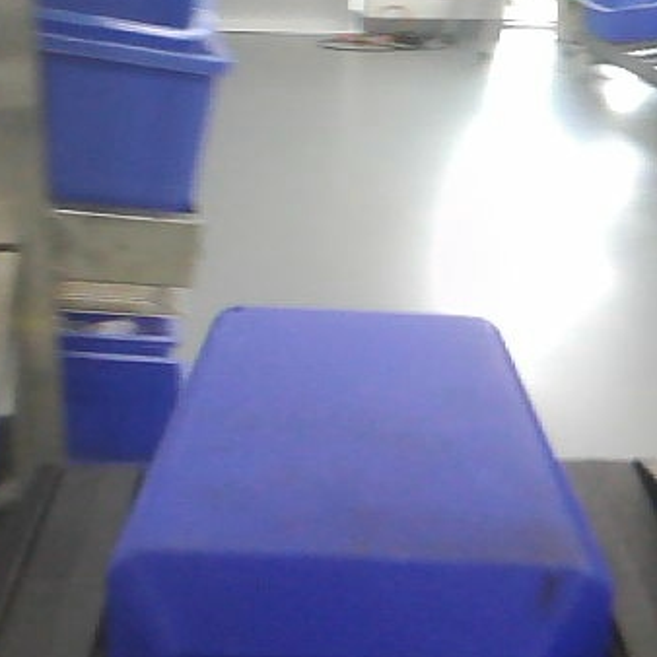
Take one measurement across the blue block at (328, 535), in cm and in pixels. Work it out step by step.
Real size ≈ 3.8 cm
Endpoints: (123, 535), (591, 535)
Size in the image = 591 - 123 = 468 px
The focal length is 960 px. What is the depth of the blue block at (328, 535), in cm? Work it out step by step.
Distance = focal length × real size / size in the image = 960 × 3.8 / 468 = 7.8 cm
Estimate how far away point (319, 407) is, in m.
0.098
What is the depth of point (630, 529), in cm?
9.6
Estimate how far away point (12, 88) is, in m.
0.701
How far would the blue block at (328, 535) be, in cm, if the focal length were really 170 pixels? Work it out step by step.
Distance = focal length × real size / size in the image = 170 × 3.8 / 468 = 1.4 cm
